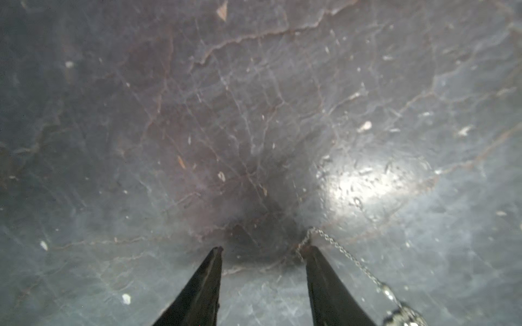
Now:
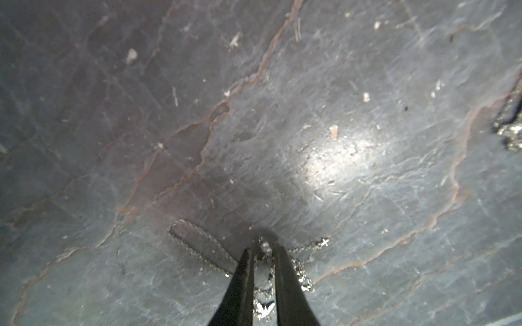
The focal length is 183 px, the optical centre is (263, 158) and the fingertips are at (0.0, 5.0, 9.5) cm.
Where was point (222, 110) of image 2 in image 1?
[426, 185]
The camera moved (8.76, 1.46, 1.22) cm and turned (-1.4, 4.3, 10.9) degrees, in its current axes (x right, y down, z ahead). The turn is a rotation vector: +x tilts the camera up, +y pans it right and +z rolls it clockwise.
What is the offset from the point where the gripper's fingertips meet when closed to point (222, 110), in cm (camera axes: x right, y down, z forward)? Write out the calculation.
Match in image 1: (426, 185)
Lens distortion: small
Without the rotation = (426, 185) rotated by (1.4, -4.3, -10.9) degrees = (404, 151)
Disparity in x = 404 - 222 = 182 px
Pixels from centre = 404 - 263 = 141 px
Depth = (focal length * move right - pixels from centre * move ahead) / disparity = (183 * 8.76 - 141 * 1.22) / 182 = (1603.08 - 172.02) / 182 = 1431.06 / 182 = 7.9 cm
Right of the camera: about -1.8 cm
Down from the camera: about -1.9 cm
Offset = (right, down, depth) - fingertips = (-1.8, -1.9, 7.9) - (0.0, 5.0, 9.5) = (-1.8, -6.9, -1.6) cm
Between the fingers? no
